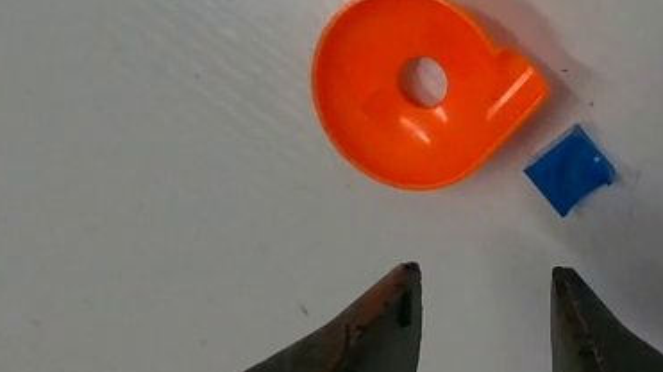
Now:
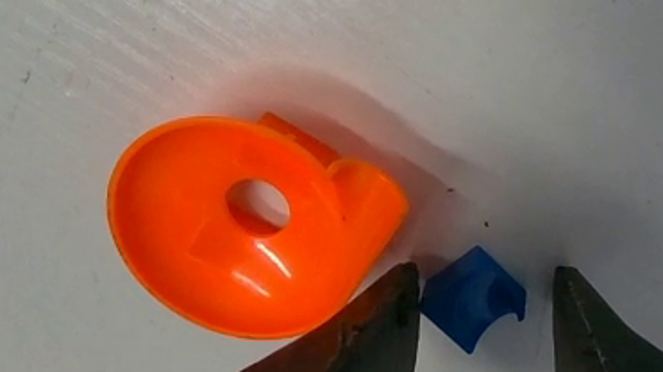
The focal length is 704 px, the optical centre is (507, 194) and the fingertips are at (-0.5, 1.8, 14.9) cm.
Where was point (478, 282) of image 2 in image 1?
[574, 157]
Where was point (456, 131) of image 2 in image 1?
[575, 16]
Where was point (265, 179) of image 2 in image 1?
[433, 57]
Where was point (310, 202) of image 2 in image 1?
[465, 82]
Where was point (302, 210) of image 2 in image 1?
[457, 89]
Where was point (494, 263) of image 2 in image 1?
[589, 141]
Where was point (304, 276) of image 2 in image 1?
[444, 145]
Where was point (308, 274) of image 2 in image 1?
[447, 143]
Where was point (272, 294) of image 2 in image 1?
[418, 154]
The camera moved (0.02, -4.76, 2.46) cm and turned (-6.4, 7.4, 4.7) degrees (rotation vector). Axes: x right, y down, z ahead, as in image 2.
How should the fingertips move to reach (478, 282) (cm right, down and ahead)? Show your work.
In image 1: (574, 157)
Lens distortion: small
Corrected for the turn = (574, 157) rotated by (6.4, -7.4, -4.7) degrees = (477, 76)
Disparity in y = 76 − 282 = -206 px
Pixels from centre = 76 − 194 = -118 px
Depth = (focal length × move down − pixels from centre × move ahead) / disparity = (704 × (-4.76) − (-118) × 2.46) / (-206) = (-3351.04 − (-290.28)) / (-206) = -3060.76 / (-206) = 14.9 cm
Right of the camera = (x − centre x) × depth / focal length = (478 − 507) × 14.9 / 704 = -0.6 cm
Down from the camera = (y − centre y) × depth / focal length = (282 − 194) × 14.9 / 704 = 1.9 cm
Offset = (right, down, depth) − fingertips = (-0.6, 1.9, 14.9) − (-0.5, 1.8, 14.9) = (-0.1, 0.1, 0.0) cm
If I closed now, would that point be between the fingertips? yes
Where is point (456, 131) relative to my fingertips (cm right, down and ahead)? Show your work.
In image 1: (575, 16)
Lens distortion: small
Corrected for the turn = (575, 16) rotated by (6.4, -7.4, -4.7) degrees = (466, -71)
Disparity in y = -71 − 131 = -202 px
Pixels from centre = -71 − 194 = -265 px
Depth = (focal length × move down − pixels from centre × move ahead) / disparity = (704 × (-4.76) − (-265) × 2.46) / (-202) = (-3351.04 − (-651.9)) / (-202) = -2699.14 / (-202) = 13.4 cm
Right of the camera = (x − centre x) × depth / focal length = (456 − 507) × 13.4 / 704 = -1.0 cm
Down from the camera = (y − centre y) × depth / focal length = (131 − 194) × 13.4 / 704 = -1.2 cm
Offset = (right, down, depth) − fingertips = (-1.0, -1.2, 13.4) − (-0.5, 1.8, 14.9) = (-0.5, -3.0, -1.5) cm
If I closed now, would that point be between the fingertips? no
